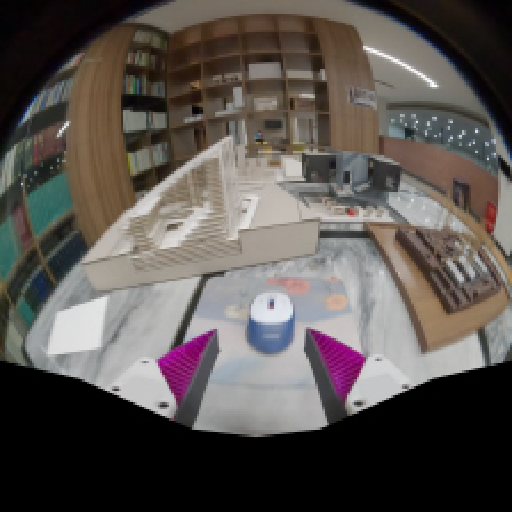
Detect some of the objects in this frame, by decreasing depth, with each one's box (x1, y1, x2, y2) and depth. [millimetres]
1. black computer monitor: [302, 153, 336, 183], 592 mm
2. white architectural model: [82, 137, 320, 290], 371 mm
3. blue and white mouse: [247, 293, 295, 354], 261 mm
4. colorful mouse pad: [185, 277, 361, 434], 203 mm

